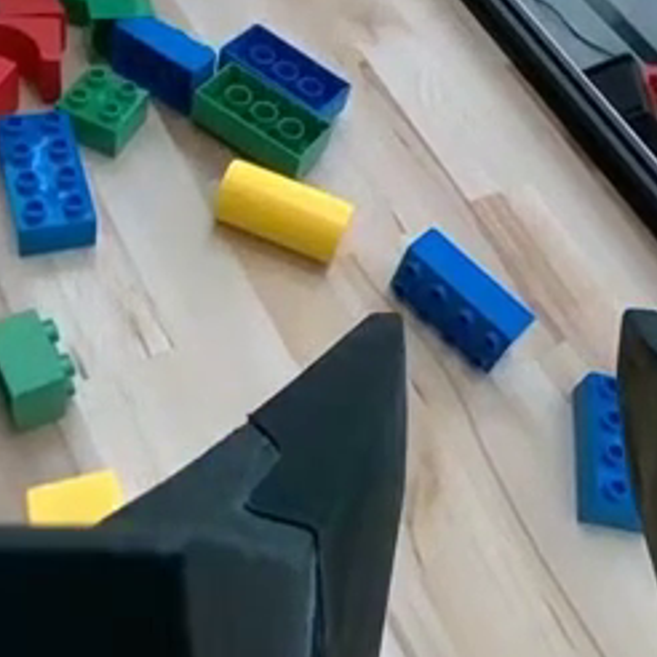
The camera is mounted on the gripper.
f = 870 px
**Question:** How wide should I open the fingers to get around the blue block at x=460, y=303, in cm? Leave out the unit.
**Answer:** 3.4

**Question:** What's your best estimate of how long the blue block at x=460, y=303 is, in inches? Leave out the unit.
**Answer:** 2.4

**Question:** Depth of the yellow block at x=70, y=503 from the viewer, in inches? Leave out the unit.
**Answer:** 11.3

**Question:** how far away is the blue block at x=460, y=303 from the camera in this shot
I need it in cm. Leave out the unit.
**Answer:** 39.1

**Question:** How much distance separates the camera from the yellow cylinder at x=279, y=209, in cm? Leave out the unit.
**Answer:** 39.7

